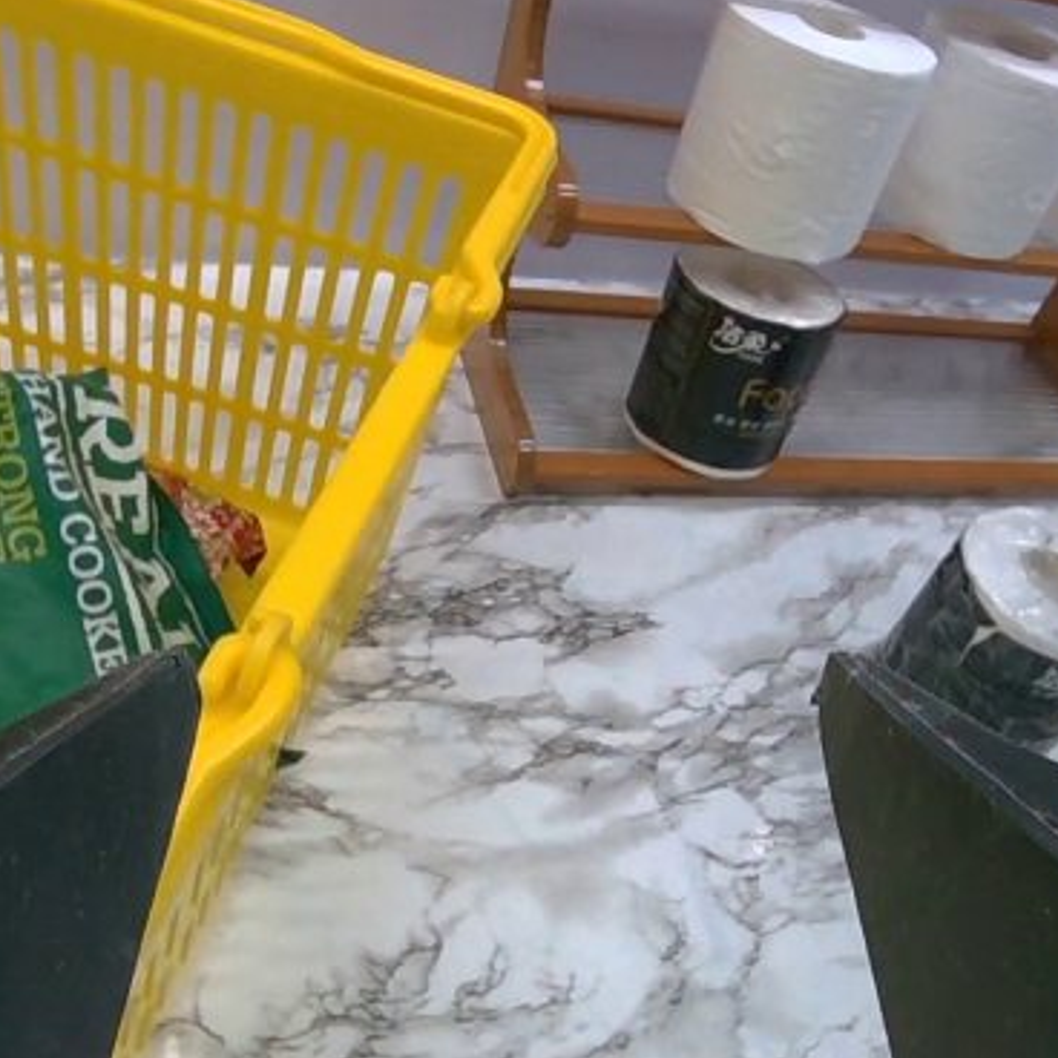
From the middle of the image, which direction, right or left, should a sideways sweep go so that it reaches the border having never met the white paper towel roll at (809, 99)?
Left.
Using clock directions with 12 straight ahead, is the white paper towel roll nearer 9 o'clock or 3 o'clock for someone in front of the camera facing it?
9 o'clock.
